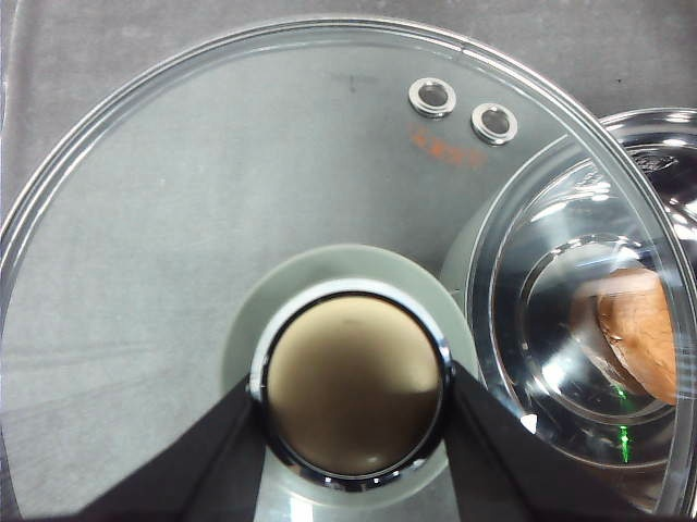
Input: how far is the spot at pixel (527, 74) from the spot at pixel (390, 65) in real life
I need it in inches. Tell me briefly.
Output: Around 12.6 in.
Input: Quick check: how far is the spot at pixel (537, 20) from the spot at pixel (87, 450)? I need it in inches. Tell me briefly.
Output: Roughly 21.4 in.
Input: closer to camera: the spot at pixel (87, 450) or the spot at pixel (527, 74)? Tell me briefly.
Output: I'd say the spot at pixel (527, 74).
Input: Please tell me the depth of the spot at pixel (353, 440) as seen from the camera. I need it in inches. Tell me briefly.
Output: I'd estimate 4.2 in.
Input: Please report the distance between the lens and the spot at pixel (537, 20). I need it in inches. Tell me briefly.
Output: Estimated at 18.2 in.
